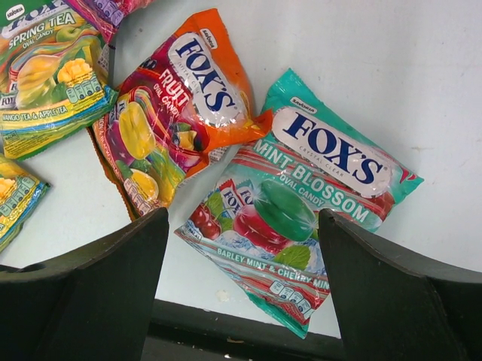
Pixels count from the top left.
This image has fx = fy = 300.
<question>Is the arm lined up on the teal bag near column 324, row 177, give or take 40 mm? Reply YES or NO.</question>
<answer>NO.</answer>
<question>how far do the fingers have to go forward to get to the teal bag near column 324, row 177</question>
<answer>57 mm.</answer>
